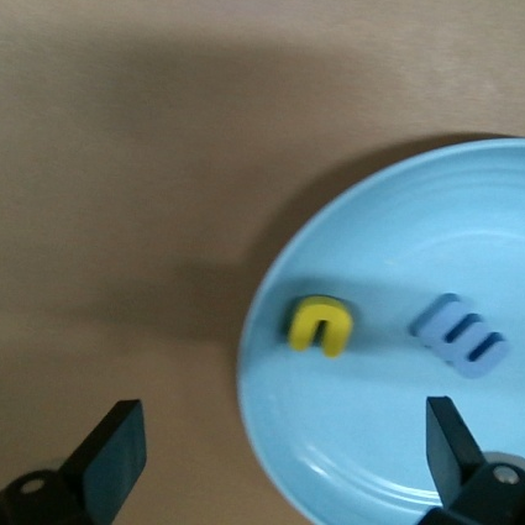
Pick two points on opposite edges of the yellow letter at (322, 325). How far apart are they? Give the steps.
Physical span ≈ 2.5 cm
Edge pixels: (292, 319), (351, 331)
Span in pixels = √((351 - 292)² + (331 - 319)²) = 60 px
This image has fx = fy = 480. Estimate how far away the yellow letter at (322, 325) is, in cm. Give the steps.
Distance = focal length · physical span / span in pixels = 480 · 2.5 / 60 = 20.0 cm
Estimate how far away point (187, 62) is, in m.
0.18
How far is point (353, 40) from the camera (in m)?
0.17
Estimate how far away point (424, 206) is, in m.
0.19
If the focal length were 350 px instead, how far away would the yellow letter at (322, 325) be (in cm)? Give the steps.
Distance = focal length · physical span / span in pixels = 350 · 2.5 / 60 = 14.6 cm
